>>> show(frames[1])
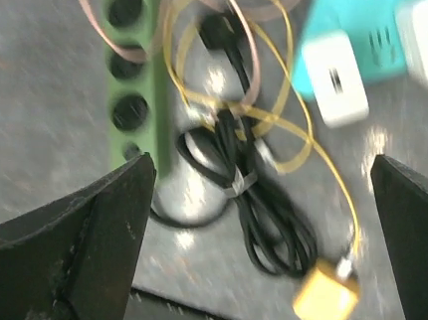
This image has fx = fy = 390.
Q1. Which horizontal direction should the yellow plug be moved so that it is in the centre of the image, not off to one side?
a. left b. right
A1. a. left

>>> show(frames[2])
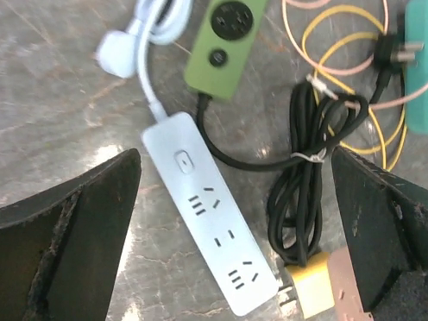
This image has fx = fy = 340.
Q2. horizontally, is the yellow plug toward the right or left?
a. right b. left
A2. a. right

